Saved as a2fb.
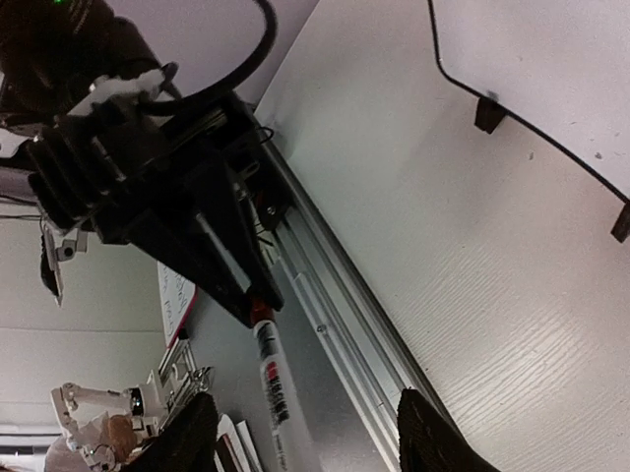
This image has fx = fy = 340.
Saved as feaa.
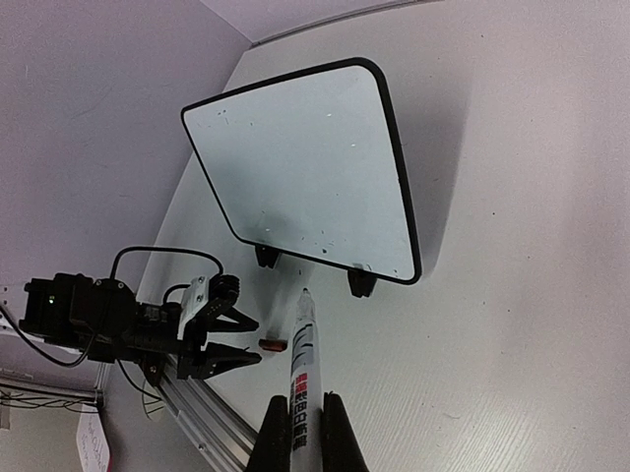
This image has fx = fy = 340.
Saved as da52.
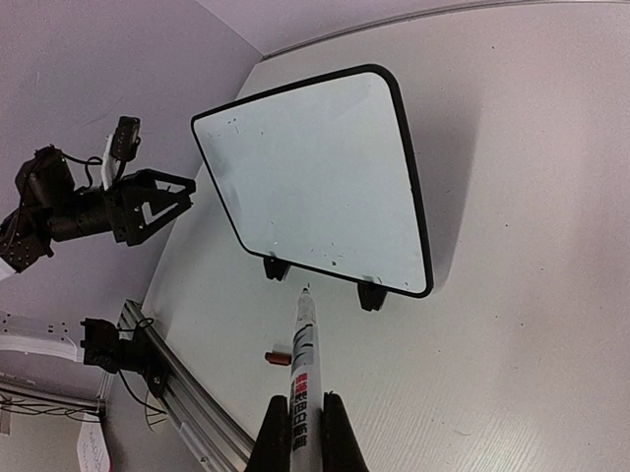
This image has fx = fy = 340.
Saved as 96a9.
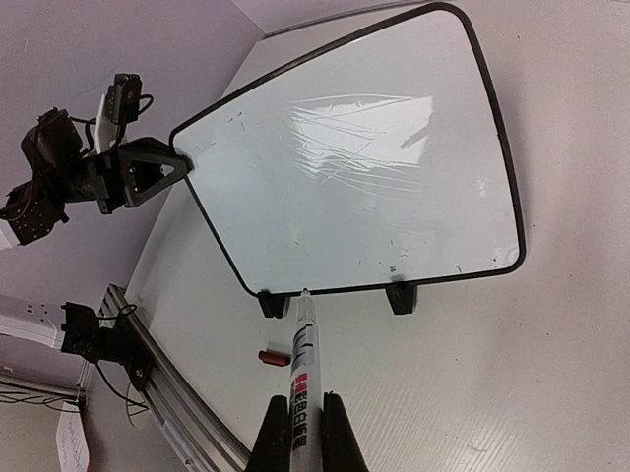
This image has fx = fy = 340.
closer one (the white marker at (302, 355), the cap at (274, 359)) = The white marker.
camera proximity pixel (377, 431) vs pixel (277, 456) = Pixel (277, 456).
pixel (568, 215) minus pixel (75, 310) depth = -0.246 m.
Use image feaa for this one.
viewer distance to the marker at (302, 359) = 0.111 m.
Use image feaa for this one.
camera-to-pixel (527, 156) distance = 0.293 m.
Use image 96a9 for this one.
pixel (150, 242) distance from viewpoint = 0.702 m.
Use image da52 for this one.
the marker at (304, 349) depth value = 0.116 m.
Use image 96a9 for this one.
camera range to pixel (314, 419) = 0.085 m.
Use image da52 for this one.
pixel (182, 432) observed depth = 0.473 m.
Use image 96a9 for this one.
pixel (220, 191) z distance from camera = 0.333 m.
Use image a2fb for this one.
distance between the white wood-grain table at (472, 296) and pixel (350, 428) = 0.224 m.
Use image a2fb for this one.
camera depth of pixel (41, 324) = 1.351 m.
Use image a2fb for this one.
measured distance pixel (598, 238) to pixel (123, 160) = 0.307 m.
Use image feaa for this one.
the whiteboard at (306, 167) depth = 0.318 m.
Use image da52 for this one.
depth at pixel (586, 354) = 0.204 m.
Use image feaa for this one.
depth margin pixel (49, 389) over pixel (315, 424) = 0.540 m.
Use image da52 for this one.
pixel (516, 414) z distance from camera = 0.225 m.
